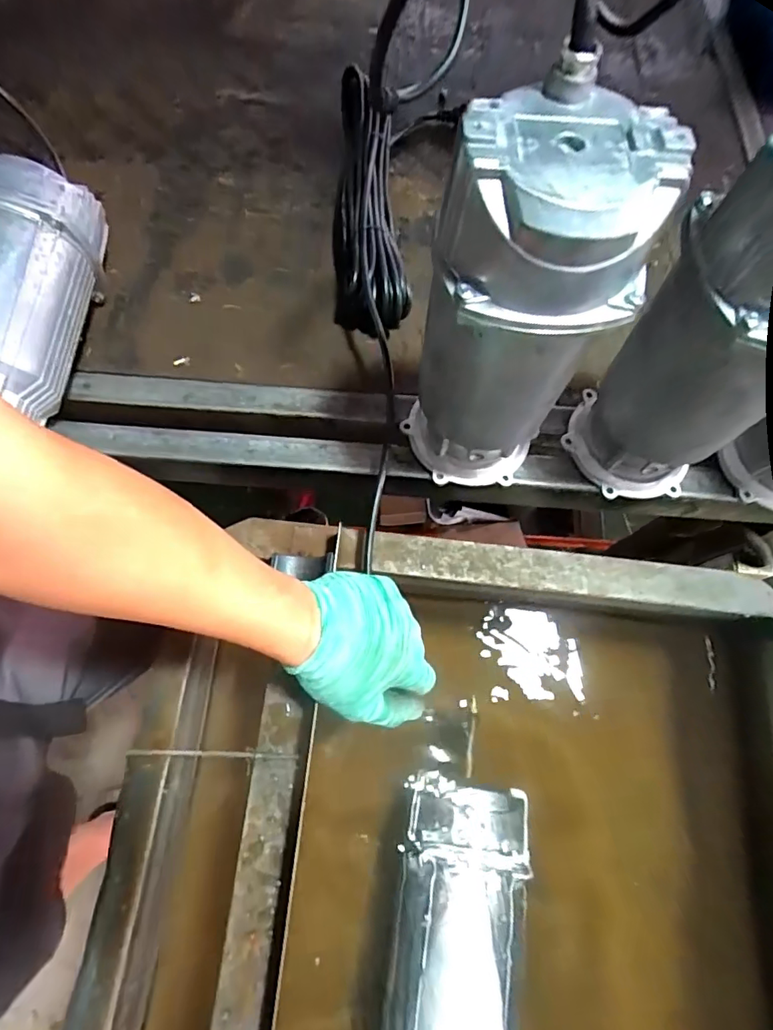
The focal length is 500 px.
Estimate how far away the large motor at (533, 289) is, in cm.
39.3
